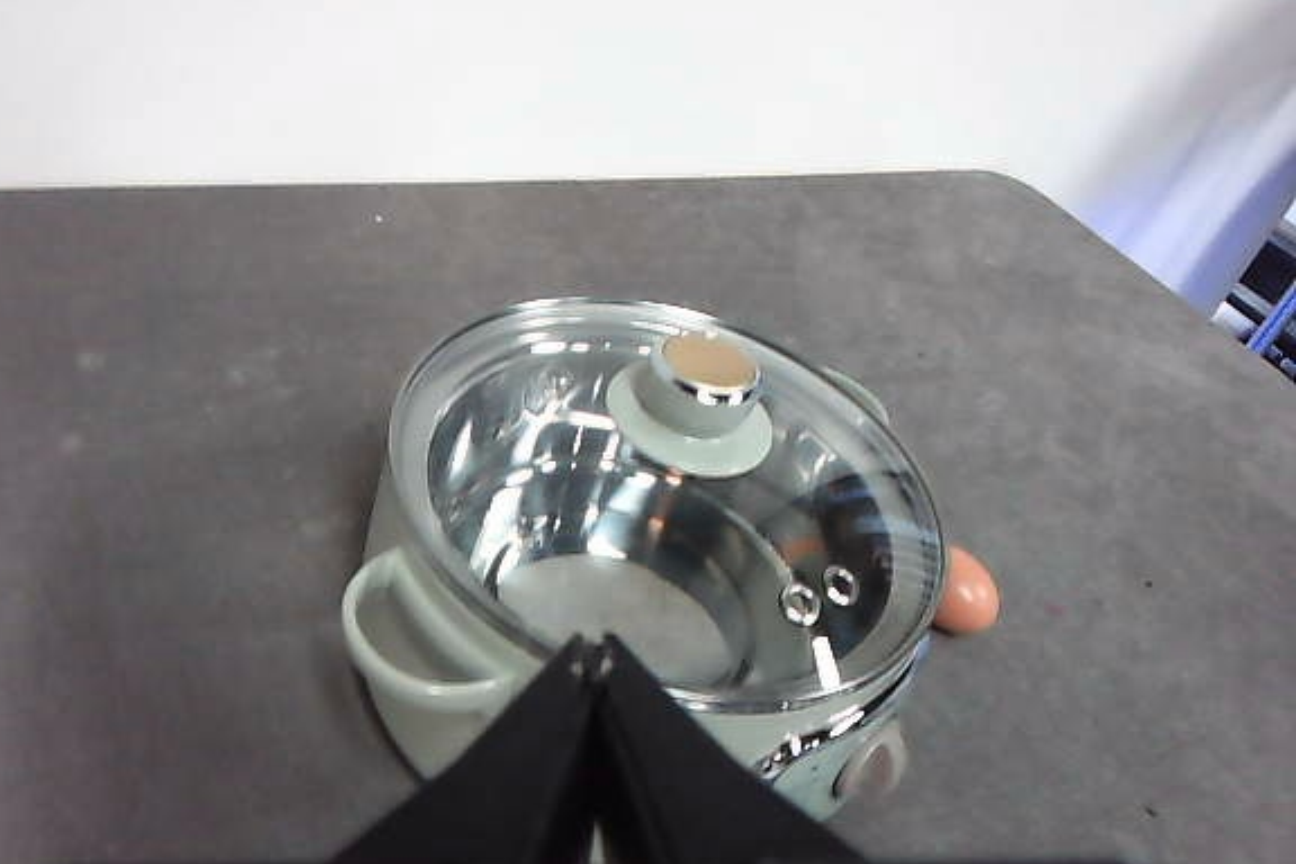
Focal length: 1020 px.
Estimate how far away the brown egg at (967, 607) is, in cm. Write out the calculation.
Actual span: about 4.2 cm
Edge pixels: (962, 633), (978, 561)
Span in pixels = sqrt((978 - 962)^2 + (633 - 561)^2) = 74 px
Distance = focal length * actual span / span in pixels = 1020 * 4.2 / 74 = 57.9 cm
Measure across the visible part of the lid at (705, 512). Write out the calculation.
Actual span: about 23.5 cm
Edge pixels: (394, 406), (937, 592)
Span in pixels = sqrt((937 - 394)^2 + (592 - 406)^2) = 574 px
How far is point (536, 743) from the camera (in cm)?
9.9
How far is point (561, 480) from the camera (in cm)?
51.6
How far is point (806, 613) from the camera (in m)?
0.46
